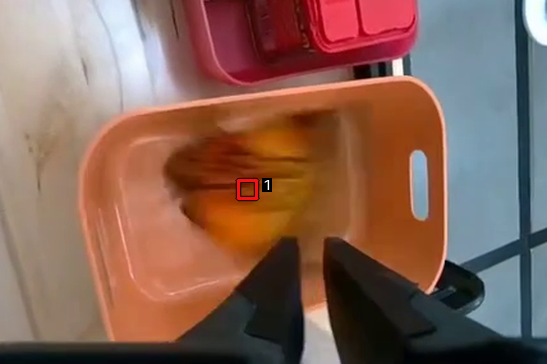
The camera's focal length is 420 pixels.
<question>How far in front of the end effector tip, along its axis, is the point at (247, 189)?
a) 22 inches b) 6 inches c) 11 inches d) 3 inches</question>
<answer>b) 6 inches</answer>
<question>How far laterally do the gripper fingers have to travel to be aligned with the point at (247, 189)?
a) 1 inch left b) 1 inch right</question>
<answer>a) 1 inch left</answer>
